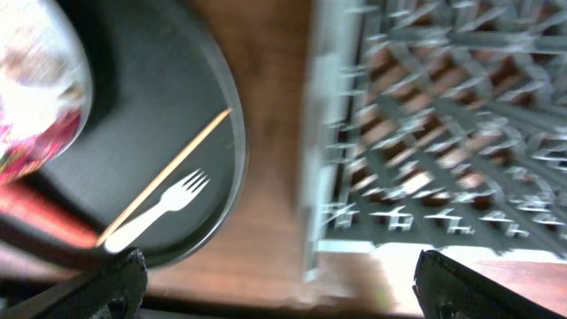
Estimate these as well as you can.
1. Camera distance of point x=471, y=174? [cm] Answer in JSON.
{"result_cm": 30.4}
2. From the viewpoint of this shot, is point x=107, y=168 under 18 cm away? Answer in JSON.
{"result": false}
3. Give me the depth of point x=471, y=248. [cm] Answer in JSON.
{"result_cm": 31.0}
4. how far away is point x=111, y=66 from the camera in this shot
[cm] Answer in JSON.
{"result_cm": 26.9}
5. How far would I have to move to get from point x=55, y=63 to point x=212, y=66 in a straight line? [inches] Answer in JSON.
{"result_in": 5.7}
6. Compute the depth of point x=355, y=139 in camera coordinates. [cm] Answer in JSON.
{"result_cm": 27.8}
